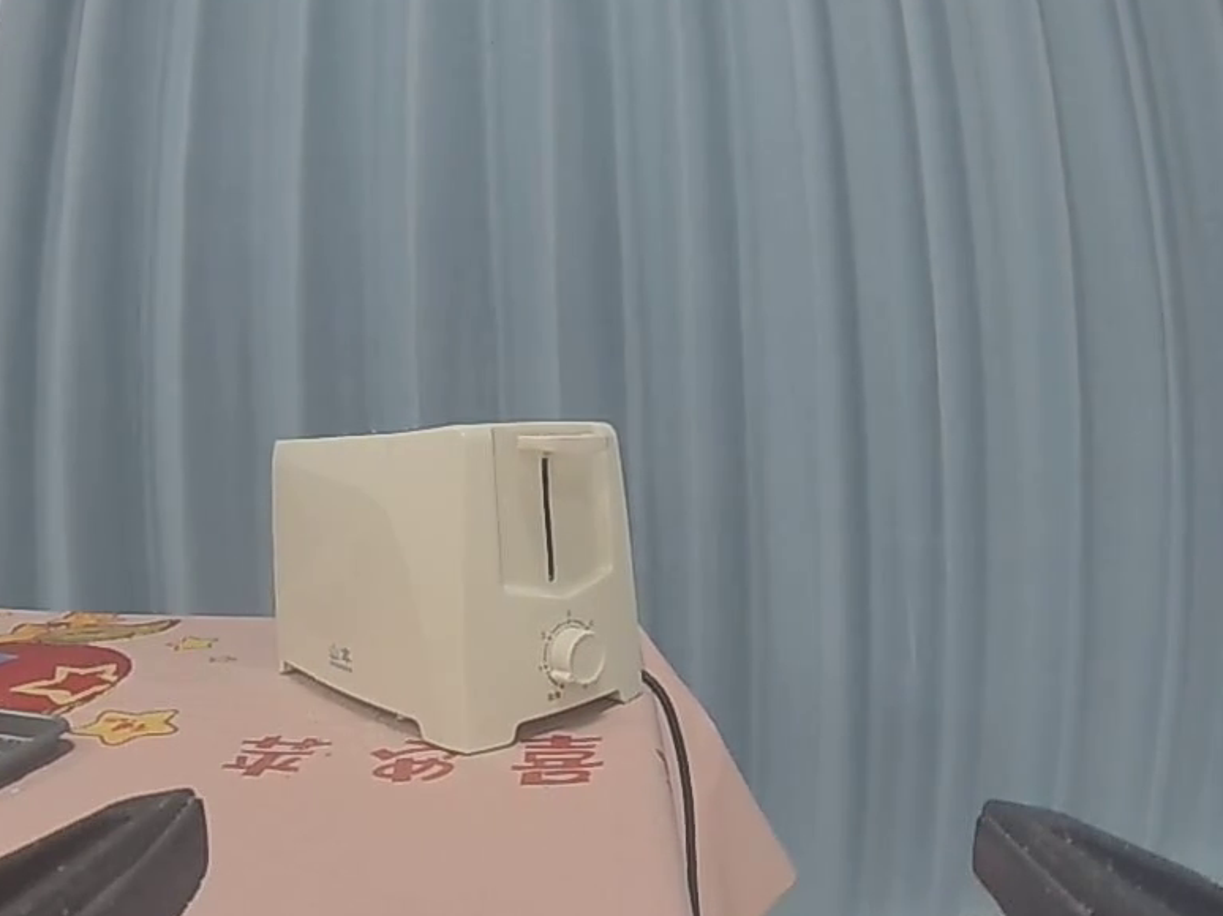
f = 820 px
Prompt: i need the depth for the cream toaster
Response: Its depth is about 0.388 metres.

